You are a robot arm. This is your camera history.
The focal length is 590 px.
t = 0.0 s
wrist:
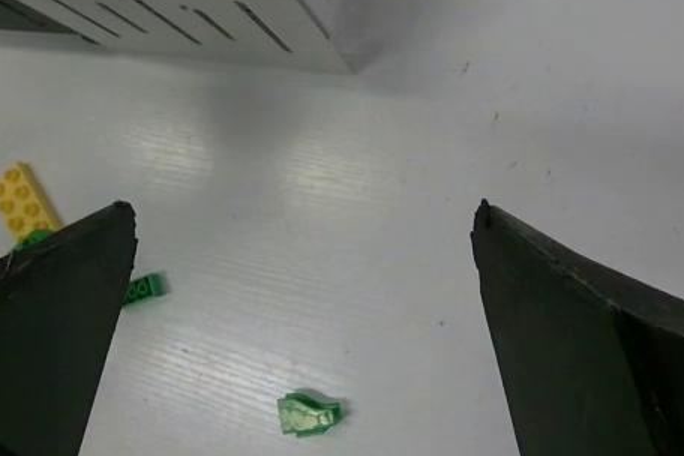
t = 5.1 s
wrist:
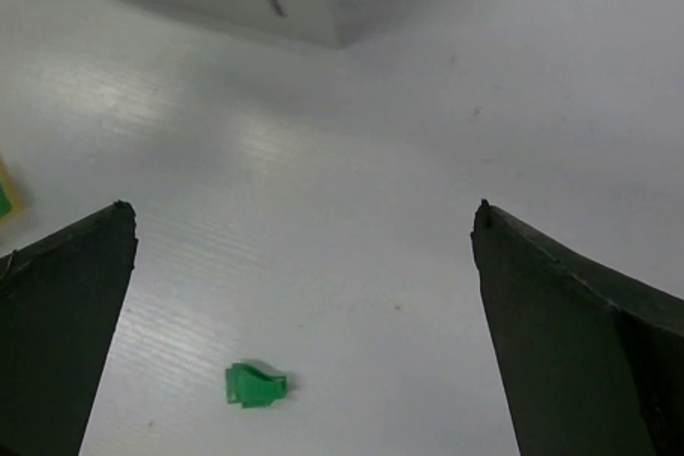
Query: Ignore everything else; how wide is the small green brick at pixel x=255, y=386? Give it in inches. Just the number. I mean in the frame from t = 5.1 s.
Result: 0.8
